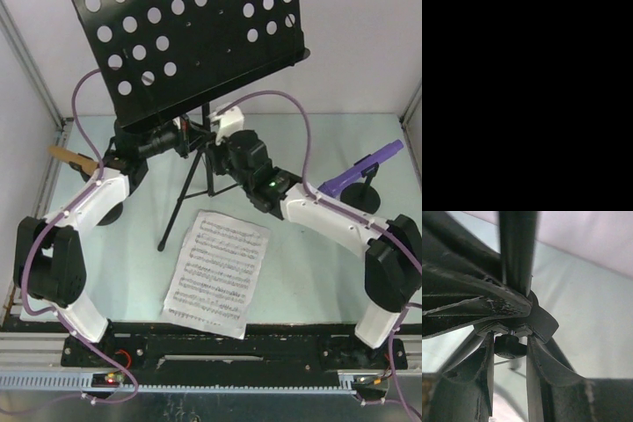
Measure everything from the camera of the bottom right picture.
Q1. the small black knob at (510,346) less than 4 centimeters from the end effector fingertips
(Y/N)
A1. Y.

